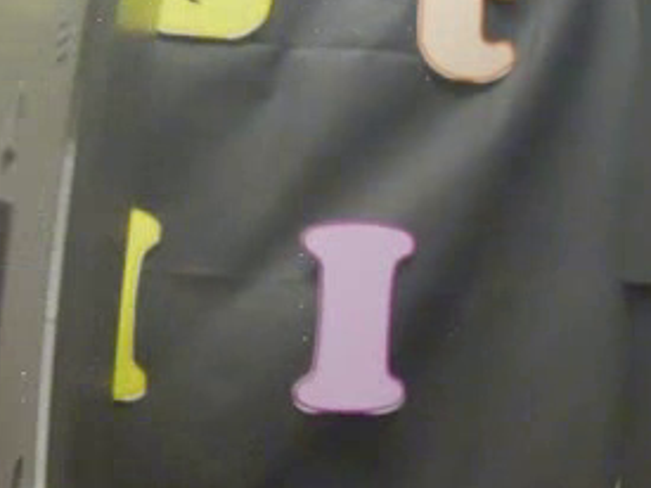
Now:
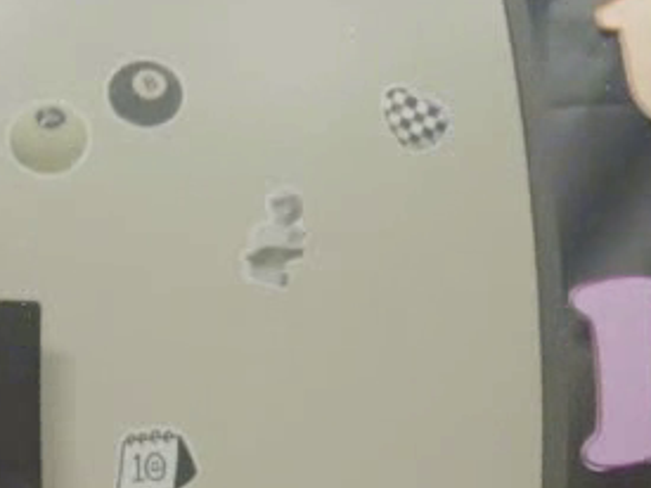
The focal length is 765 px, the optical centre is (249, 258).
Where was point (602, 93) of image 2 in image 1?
[386, 39]
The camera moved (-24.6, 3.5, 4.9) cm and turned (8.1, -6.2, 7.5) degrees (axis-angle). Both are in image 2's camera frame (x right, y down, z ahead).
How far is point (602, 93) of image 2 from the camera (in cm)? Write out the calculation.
Same point in image 1: (386, 39)
Lens distortion: too large to triangulate
Depth ~ 105.5 cm
